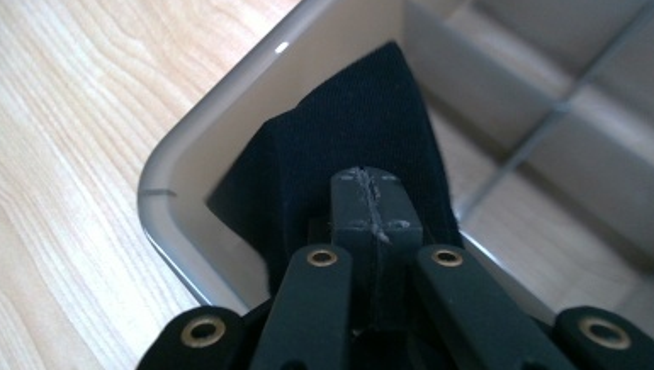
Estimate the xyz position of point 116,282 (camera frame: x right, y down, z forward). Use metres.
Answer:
(-0.108, 0.050, 0.191)

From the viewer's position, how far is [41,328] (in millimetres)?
192

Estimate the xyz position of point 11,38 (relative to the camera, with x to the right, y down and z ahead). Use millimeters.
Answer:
(-205, -96, 240)

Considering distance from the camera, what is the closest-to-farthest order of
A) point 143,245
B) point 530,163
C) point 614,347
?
1. point 614,347
2. point 530,163
3. point 143,245

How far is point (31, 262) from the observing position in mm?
201

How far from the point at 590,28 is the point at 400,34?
8.6 cm

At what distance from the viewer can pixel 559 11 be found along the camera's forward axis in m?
0.167

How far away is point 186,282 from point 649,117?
210 mm

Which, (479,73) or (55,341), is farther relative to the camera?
(55,341)

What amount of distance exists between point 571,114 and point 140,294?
0.206 metres

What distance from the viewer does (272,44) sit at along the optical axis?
11.6 cm

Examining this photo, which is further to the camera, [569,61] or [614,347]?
[569,61]

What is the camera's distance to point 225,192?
10.9 centimetres

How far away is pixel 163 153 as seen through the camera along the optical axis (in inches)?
4.40

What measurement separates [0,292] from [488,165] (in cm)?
26.2

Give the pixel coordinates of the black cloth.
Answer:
(355, 136)

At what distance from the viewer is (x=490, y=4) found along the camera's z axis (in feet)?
0.633

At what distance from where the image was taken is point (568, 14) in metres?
0.166
